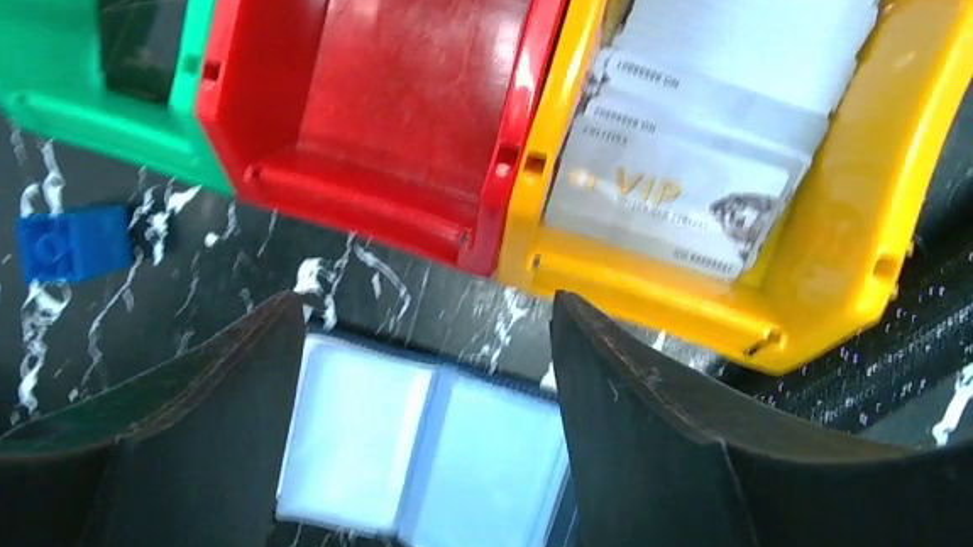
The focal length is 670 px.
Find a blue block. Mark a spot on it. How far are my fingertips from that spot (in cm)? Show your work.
Where the fingertips would meet: pixel (425, 308), depth ≈ 14.9 cm
Blue block: pixel (76, 246), depth ≈ 31.1 cm
Ahead = object depth - fingertip depth = 31.1 - 14.9 = 16.2 cm
Right of the fingertips ≈ -16.6 cm
Down from the fingertips ≈ -0.7 cm
Straight-line distance = √(ahead² + right² + down²) = √(16.2² + (-16.6)² + (-0.7)²) = 23.2 cm
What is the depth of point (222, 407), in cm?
9.1
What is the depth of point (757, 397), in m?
0.269
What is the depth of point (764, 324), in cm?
24.7
